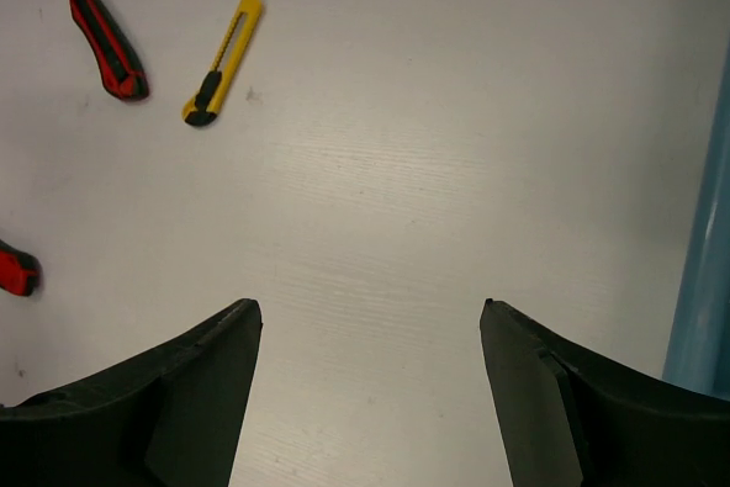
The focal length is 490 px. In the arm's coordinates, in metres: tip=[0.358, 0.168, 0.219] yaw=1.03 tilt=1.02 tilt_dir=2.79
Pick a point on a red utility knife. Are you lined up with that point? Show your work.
Red utility knife: at (123, 80)
Spot straight below the gripper: (460, 308)
Offset right in the image ≈ -0.303 m
Offset up in the image ≈ 0.213 m
Image right, in the arm's axes = (cos(yaw), sin(yaw)) = (cos(1.03), sin(1.03)) = (0.515, 0.857)
Image up, in the arm's axes = (-sin(yaw), cos(yaw)) = (-0.857, 0.515)
Move = offset right · image right + offset up · image up = -0.303 · (0.515, 0.857) + 0.213 · (-0.857, 0.515) = (-0.339, -0.150) m
New position = tip + move = (0.358, 0.168) + (-0.339, -0.150) = (0.019, 0.018) m
Length of the move = √((-0.339)² + (-0.150)²) = 0.371 m
Lined up (within 0.02 m)? 0.371 ≥ 0.02, so no
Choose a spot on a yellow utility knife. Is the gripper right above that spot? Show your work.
Yellow utility knife: at (204, 107)
Spot straight below the gripper: (460, 308)
Offset right in the image ≈ -0.217 m
Offset up in the image ≈ 0.177 m
Image right, in the arm's axes = (cos(yaw), sin(yaw)) = (cos(1.03), sin(1.03)) = (0.515, 0.857)
Image up, in the arm's axes = (-sin(yaw), cos(yaw)) = (-0.857, 0.515)
Move = offset right · image right + offset up · image up = -0.217 · (0.515, 0.857) + 0.177 · (-0.857, 0.515) = (-0.263, -0.095) m
New position = tip + move = (0.358, 0.168) + (-0.263, -0.095) = (0.095, 0.073) m
Length of the move = √((-0.263)² + (-0.095)²) = 0.280 m
Lined up (within 0.02 m)? 0.280 ≥ 0.02, so no
